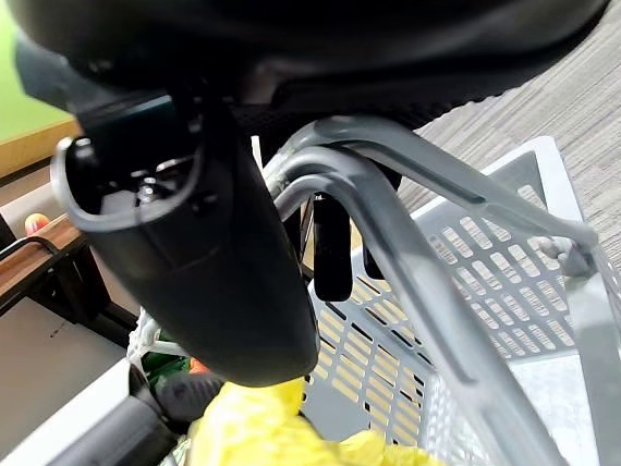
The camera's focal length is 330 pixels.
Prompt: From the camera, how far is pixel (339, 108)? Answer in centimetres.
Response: 6.2

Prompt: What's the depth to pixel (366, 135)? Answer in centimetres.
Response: 7.0

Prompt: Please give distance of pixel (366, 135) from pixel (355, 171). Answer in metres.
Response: 0.008

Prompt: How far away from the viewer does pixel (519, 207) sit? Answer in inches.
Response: 5.1

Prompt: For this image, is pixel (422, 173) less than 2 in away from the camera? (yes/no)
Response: No.

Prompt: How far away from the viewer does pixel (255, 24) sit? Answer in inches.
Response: 1.7

